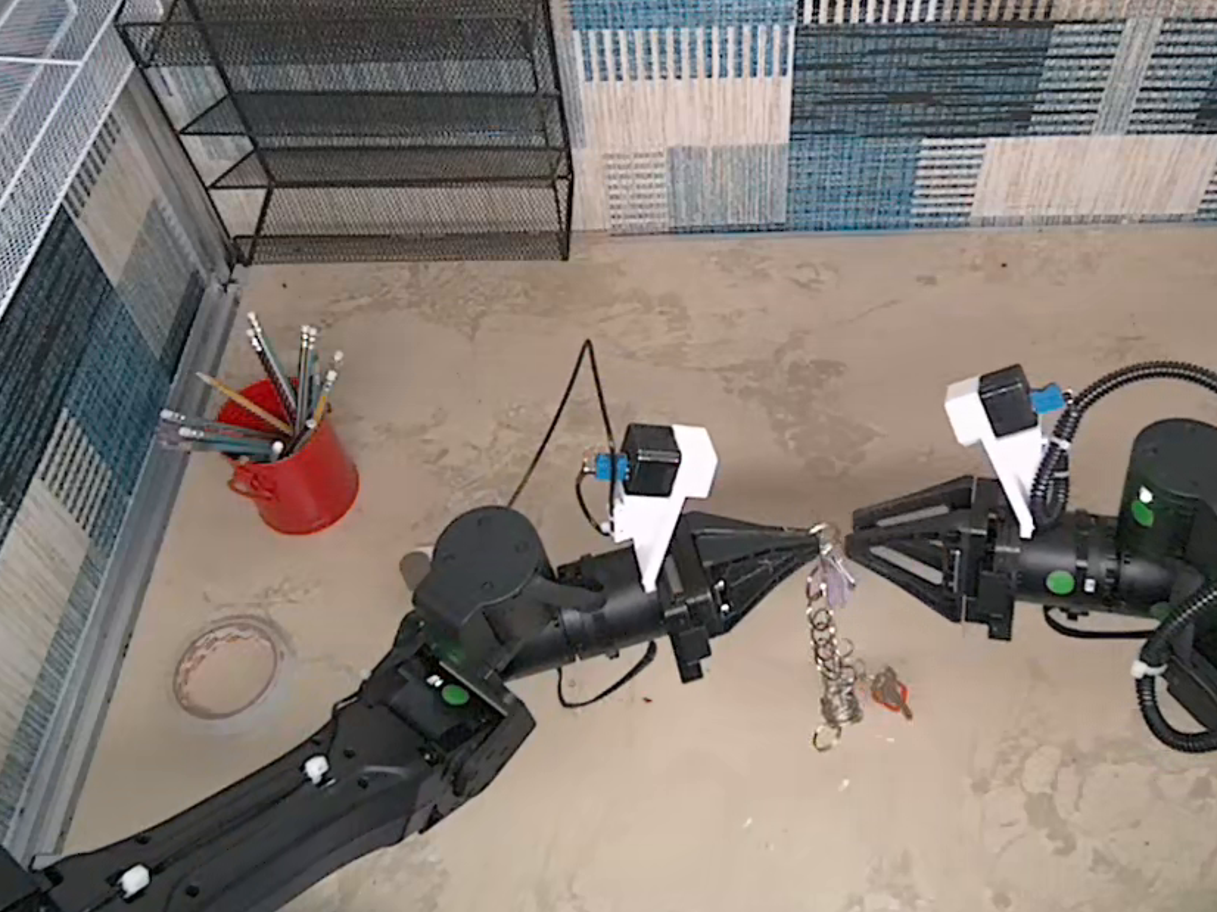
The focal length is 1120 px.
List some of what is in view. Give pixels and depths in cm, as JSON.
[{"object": "red pencil cup", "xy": [296, 464], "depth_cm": 94.1}, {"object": "tape roll", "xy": [224, 666], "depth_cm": 93.1}, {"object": "black wire mesh shelf", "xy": [342, 96], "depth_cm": 111.8}]
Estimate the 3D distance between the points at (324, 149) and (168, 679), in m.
0.543
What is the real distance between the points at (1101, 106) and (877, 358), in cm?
35.1
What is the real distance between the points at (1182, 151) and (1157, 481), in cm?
72.6
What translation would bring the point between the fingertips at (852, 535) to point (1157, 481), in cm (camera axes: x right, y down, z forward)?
14.4, -4.8, -11.6
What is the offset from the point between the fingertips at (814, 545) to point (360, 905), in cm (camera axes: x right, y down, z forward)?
-31.9, 28.7, 13.7
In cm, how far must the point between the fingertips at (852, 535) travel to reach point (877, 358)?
46.1
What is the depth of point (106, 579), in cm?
103.2
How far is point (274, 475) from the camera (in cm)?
93.8
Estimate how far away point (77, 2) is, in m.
0.939
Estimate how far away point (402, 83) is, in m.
1.110
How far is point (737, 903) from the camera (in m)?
0.814
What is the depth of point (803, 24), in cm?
107.2
